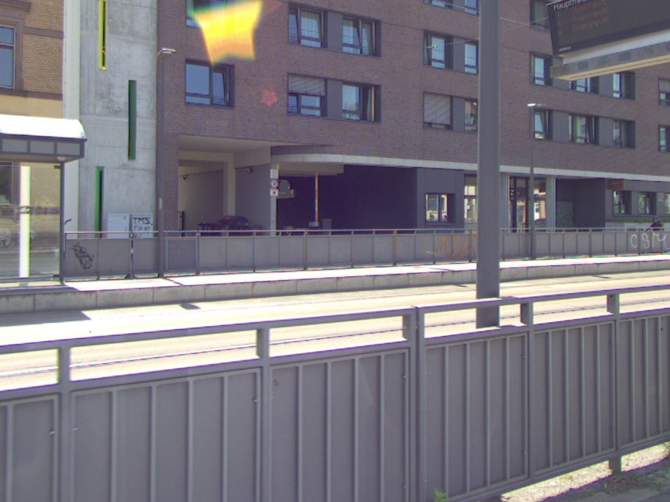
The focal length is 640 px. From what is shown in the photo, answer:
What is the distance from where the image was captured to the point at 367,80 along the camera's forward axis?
28566mm

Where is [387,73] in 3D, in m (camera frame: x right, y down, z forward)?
(2.41, -7.93, 29.21)

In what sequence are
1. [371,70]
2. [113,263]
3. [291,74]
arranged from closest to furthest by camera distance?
[113,263] → [291,74] → [371,70]

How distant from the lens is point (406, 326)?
9.64m

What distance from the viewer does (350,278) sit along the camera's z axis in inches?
543

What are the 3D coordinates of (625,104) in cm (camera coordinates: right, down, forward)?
(1788, -875, 4022)

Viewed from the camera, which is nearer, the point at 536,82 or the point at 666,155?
the point at 536,82

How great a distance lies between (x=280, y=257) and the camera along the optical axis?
1532 centimetres

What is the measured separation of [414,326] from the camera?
372 inches

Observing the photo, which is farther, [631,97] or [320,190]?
[631,97]

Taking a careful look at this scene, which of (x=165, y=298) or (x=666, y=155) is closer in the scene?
(x=165, y=298)

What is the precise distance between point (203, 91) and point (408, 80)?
1038 centimetres

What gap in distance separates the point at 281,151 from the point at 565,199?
21.5m

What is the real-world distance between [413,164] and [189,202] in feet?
44.2

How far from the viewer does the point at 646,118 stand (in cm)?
4153

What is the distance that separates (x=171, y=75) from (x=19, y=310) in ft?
49.8

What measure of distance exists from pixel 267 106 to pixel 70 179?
27.6 feet

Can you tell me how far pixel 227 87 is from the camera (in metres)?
25.0

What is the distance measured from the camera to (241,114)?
25.0m

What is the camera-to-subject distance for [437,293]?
13320 mm

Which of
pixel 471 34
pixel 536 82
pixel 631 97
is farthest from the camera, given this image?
pixel 631 97

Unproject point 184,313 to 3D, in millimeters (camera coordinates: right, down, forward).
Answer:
(-2442, 976, 10229)

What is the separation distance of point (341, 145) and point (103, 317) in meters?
19.4
